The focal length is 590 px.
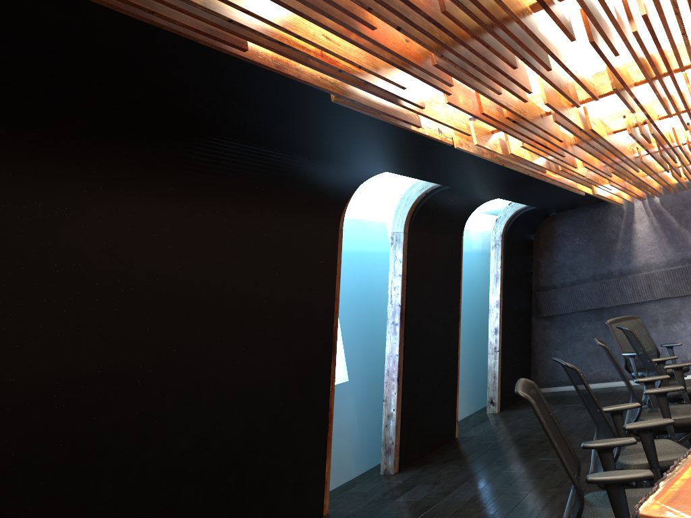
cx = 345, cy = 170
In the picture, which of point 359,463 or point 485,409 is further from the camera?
point 485,409

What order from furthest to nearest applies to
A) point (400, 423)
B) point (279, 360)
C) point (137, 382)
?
point (400, 423) → point (279, 360) → point (137, 382)

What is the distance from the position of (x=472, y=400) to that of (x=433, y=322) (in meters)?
3.12

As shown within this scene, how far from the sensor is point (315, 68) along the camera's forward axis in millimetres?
2926

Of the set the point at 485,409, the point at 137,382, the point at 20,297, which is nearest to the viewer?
the point at 20,297

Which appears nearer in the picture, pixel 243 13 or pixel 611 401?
pixel 243 13

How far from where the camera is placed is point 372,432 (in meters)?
7.39

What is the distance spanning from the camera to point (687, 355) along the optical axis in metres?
9.46

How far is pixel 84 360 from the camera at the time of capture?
3645mm

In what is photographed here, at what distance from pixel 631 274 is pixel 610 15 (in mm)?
8383

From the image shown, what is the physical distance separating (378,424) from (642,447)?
414 cm

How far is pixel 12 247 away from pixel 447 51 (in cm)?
263

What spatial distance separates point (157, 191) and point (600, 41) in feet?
9.79

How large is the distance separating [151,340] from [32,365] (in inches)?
32.0

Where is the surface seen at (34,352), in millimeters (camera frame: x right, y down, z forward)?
(-1782, 1045, 3394)

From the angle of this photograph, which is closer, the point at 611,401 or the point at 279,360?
the point at 279,360

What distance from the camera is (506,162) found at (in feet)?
18.8

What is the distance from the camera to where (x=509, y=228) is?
32.2ft

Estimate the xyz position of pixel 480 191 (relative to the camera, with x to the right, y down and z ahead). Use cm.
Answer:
(169, 26, 739)

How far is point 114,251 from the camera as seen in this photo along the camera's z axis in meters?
3.83

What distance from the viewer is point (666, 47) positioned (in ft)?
17.1

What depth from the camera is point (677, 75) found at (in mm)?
5980

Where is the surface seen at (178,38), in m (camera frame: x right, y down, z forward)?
(-0.76, -0.60, 2.71)
